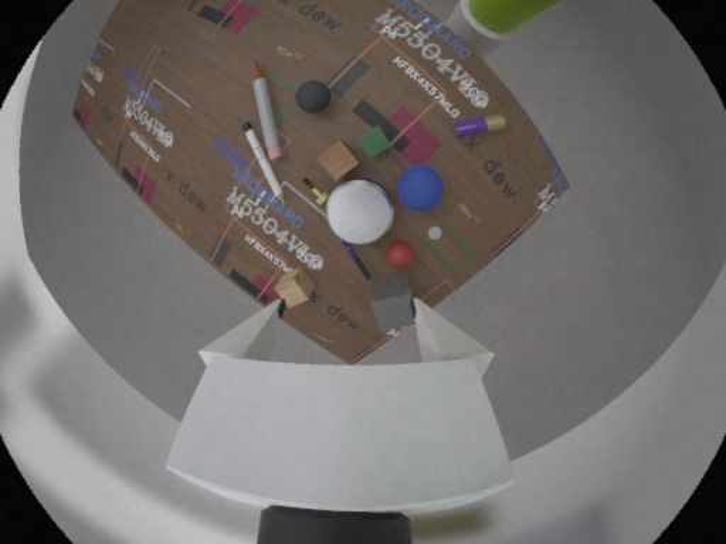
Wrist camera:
From where the picture was taken, the cube at (392, 302) is about 33.2 cm away.
From the look of it, the spot at pixel (314, 95) is 22.2 cm from the camera.
The depth of the ball at (420, 187) is 25.6 cm.
Checking the pen at (356, 259) against the can at (359, 211), the farther from the camera turns out to be the pen.
The straight-line distance between the block at (339, 159) and the pen at (356, 259) is 14.7 cm.
Relative to the camera, the bolt at (316, 191) sits at a depth of 30.7 cm.
